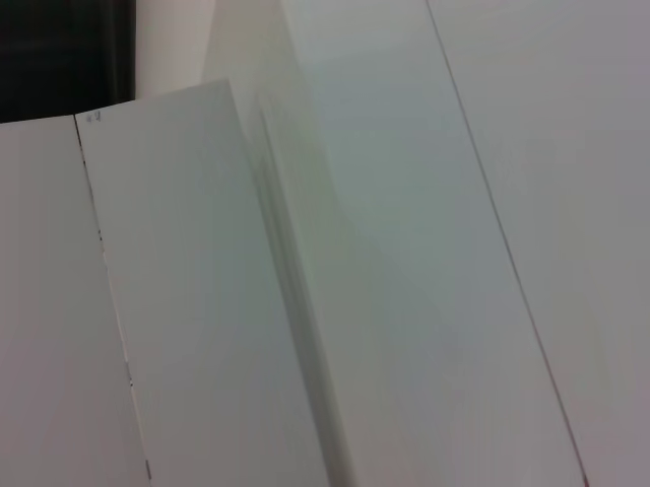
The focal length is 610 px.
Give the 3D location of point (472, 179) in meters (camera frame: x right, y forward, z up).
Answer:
(0.147, 0.643, 0.070)

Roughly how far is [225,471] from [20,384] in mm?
430

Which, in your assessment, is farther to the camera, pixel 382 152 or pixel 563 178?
pixel 382 152

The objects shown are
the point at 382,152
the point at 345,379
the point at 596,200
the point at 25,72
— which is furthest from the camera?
the point at 25,72

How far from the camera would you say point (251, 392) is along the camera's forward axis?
1.26 metres

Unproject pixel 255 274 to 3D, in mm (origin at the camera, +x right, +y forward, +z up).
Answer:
(-165, 1320, -61)

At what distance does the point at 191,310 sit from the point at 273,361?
202 mm

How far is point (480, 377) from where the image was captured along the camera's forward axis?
716mm

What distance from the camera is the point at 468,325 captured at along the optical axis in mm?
716

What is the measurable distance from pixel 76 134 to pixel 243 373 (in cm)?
62.3

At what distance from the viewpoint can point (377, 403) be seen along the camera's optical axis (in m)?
1.03

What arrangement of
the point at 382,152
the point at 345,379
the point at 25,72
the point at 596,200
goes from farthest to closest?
the point at 25,72, the point at 345,379, the point at 382,152, the point at 596,200

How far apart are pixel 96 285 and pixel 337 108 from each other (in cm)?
66.2

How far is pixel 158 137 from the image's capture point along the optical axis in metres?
1.36

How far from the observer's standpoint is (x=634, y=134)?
0.45m

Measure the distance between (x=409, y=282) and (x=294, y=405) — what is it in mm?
549

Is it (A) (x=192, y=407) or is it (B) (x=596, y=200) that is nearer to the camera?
(B) (x=596, y=200)

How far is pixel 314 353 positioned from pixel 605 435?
0.81 meters

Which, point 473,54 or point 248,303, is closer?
point 473,54

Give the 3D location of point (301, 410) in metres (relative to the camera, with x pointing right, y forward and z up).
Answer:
(-0.064, 1.268, -0.339)

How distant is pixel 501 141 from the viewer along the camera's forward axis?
0.59 meters

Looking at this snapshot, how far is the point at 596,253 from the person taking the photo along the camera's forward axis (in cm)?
50.4

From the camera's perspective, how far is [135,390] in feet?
4.05
